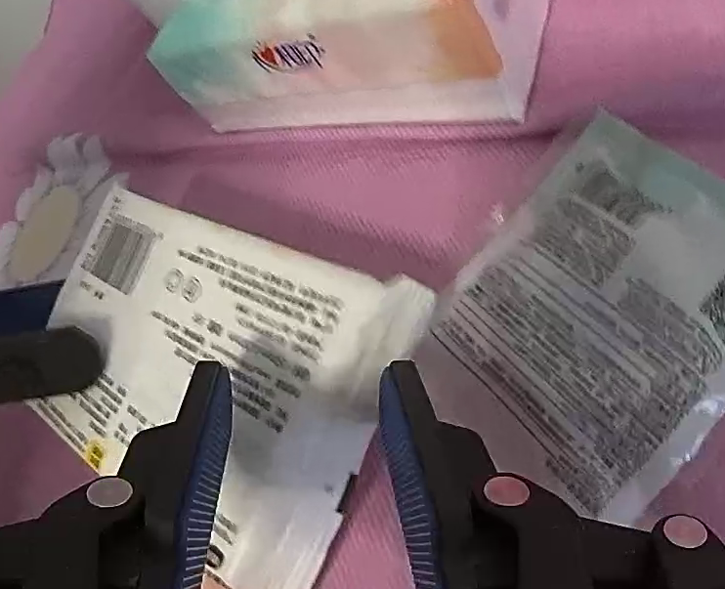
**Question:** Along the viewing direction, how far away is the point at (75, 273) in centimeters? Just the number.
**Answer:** 17.2

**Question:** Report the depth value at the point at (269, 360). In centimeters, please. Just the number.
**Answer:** 12.4

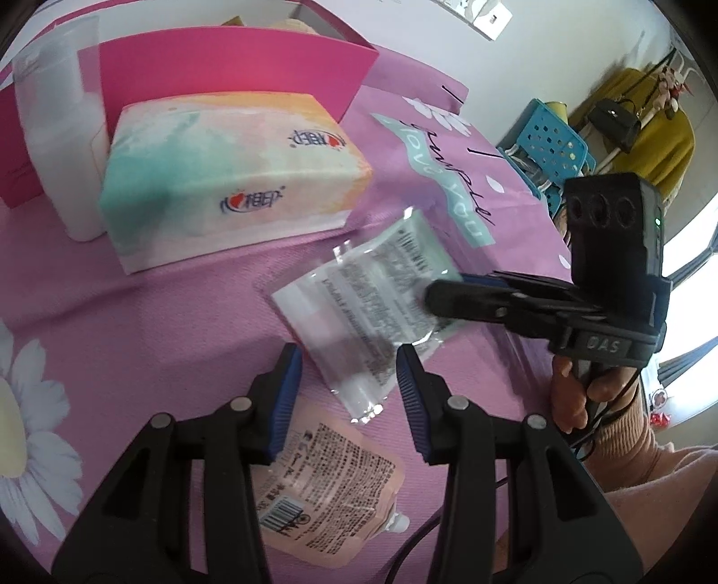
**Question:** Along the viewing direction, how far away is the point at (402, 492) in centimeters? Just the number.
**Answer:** 10.9

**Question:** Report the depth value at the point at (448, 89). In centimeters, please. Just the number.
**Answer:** 41.0

